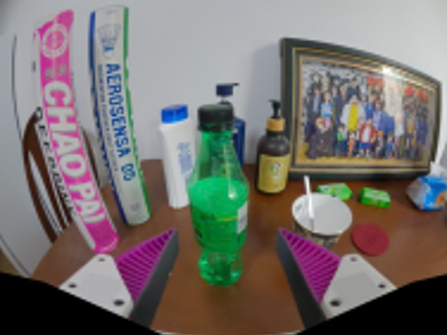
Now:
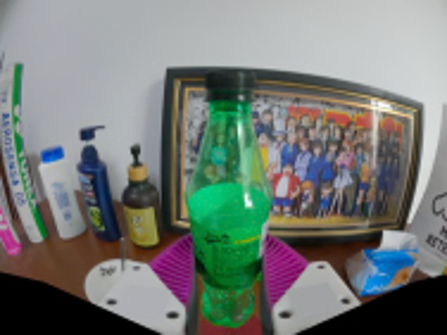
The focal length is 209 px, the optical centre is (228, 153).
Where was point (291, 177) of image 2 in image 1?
[371, 127]
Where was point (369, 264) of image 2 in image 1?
[425, 185]
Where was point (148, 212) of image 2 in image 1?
[286, 159]
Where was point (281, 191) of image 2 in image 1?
[365, 137]
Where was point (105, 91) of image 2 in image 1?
[201, 53]
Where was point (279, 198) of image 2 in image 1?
[364, 143]
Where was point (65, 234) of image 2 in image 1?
[182, 202]
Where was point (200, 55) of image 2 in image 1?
[299, 30]
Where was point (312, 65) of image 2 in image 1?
[374, 47]
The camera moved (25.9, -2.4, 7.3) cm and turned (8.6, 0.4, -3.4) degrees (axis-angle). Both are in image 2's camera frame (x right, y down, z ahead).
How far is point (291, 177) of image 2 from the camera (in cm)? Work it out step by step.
Match in image 1: (371, 127)
Lens distortion: too large to triangulate
Estimated depth: about 39.6 cm
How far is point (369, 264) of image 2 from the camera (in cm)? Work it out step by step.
Match in image 1: (425, 185)
Lens distortion: too large to triangulate
Estimated depth: about 24.1 cm
